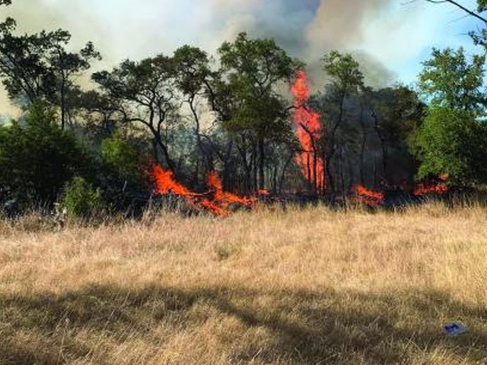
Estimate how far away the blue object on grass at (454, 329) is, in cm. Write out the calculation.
Edge pixels: (443, 330), (466, 327)
True size ≈ 22.9 cm
Size in pixels = √((466 - 443)² + (330 - 327)²) = 23 px
Focal length ≈ 540 px
Distance = focal length × true size / size in pixels = 540 × 22.9 / 23 = 537.7 cm
